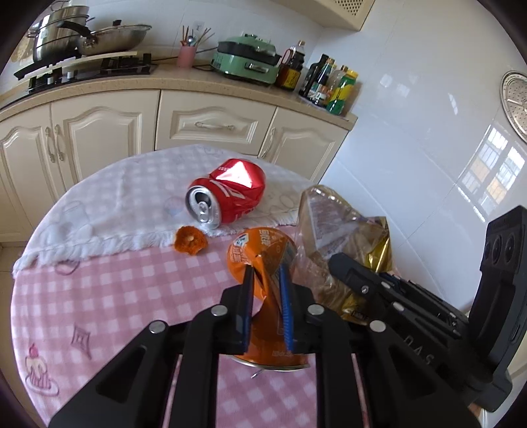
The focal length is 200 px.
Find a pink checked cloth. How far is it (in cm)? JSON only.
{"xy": [115, 296], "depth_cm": 13.9}
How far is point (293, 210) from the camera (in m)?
0.313
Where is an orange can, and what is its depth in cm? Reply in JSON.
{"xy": [260, 250], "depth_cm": 13.0}
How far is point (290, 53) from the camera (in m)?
0.732
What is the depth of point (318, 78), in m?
0.764
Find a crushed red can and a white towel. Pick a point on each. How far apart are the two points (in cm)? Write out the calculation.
Crushed red can: pixel (227, 198), depth ≈ 20.6 cm
White towel: pixel (115, 204), depth ≈ 20.3 cm
Difference across the image ≈ 14.9 cm
Depth difference = 20.6 - 20.3 = 0.3 cm
Total distance = √(difference across the image² + depth difference²) = √(14.9² + 0.3²) = 14.9 cm
